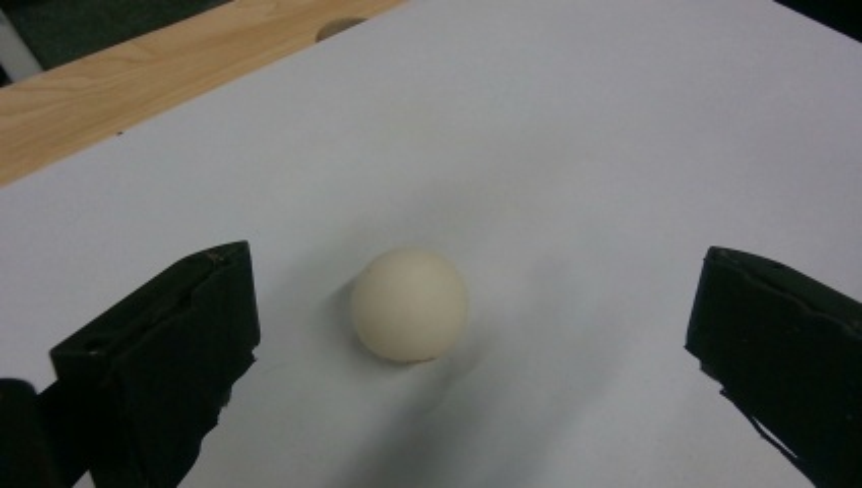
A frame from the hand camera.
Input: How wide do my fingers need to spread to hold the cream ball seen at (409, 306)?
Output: Somewhere near 0.040 metres.
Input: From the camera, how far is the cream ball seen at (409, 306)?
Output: Roughly 0.138 metres.
